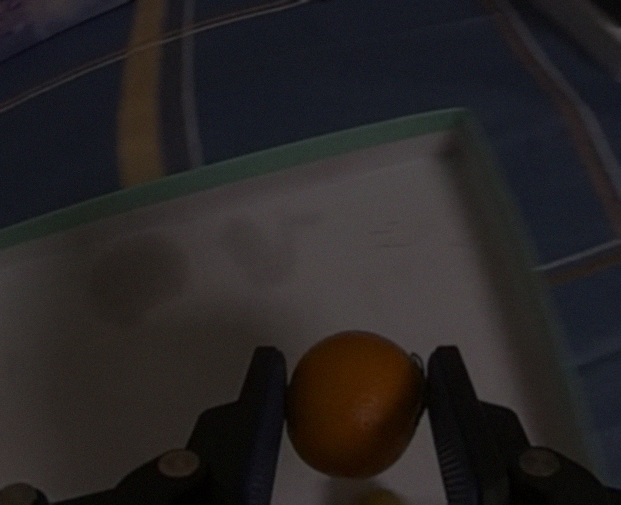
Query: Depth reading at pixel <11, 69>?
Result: 38 cm.
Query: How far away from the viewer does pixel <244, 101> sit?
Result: 29 cm.
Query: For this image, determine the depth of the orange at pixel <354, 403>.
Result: 11 cm.
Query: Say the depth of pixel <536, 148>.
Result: 24 cm.
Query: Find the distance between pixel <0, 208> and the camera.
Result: 30 cm.
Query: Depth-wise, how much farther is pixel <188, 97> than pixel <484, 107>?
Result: 4 cm.
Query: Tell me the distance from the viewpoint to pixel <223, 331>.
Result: 24 cm.
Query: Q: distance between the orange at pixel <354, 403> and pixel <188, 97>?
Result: 24 cm.
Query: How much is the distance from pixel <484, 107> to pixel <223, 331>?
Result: 17 cm.
